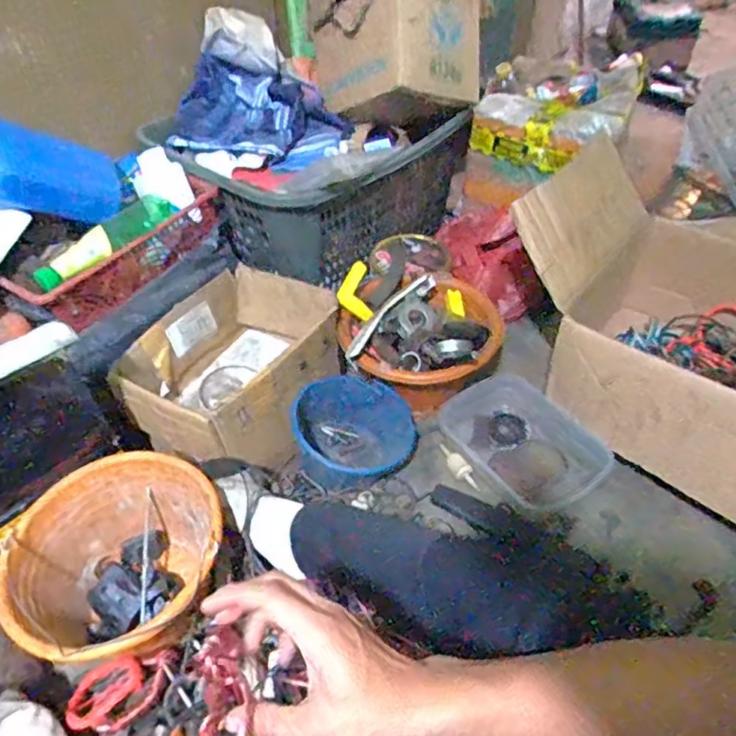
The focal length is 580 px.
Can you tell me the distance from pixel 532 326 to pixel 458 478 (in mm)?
384

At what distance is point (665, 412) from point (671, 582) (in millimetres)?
232

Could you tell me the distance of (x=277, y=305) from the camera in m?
0.966

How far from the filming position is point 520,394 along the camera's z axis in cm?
97.0

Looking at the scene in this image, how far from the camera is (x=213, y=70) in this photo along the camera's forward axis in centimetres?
108.7

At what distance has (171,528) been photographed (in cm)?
83.5

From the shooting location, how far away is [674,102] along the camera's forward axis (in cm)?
164.2

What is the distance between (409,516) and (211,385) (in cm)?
39.5

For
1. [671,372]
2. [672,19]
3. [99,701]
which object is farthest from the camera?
[672,19]

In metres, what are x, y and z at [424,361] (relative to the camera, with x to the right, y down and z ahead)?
(0.087, -0.010, 0.901)

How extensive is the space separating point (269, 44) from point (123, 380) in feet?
2.325

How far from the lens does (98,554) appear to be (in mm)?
801

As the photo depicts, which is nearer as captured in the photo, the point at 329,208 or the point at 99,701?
the point at 99,701

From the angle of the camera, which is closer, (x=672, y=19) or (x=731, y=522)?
(x=731, y=522)

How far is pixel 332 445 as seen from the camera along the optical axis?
94.8cm

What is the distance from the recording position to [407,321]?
91.7 cm

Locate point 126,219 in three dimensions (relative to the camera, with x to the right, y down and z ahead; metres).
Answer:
(-0.379, -0.234, 0.915)

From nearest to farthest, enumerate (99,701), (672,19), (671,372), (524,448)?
(99,701) < (671,372) < (524,448) < (672,19)

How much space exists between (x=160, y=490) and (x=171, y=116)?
0.696 metres

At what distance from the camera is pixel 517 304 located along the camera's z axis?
45.32 inches

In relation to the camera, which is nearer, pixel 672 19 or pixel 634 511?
pixel 634 511

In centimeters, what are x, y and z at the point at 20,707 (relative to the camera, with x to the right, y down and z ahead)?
(-36.5, 35.8, 60.7)

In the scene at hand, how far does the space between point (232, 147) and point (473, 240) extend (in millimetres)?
498
